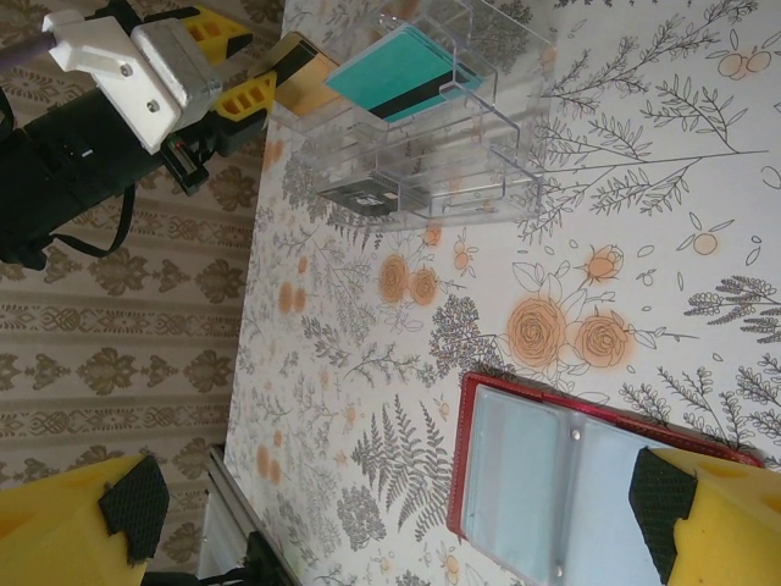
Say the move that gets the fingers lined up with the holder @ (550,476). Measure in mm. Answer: right 81, then down 119
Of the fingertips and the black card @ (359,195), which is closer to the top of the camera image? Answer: the black card @ (359,195)
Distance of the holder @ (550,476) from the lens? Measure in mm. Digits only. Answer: 246
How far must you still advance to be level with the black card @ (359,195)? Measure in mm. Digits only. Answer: 300
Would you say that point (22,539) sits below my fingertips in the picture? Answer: yes
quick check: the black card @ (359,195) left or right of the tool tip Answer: left
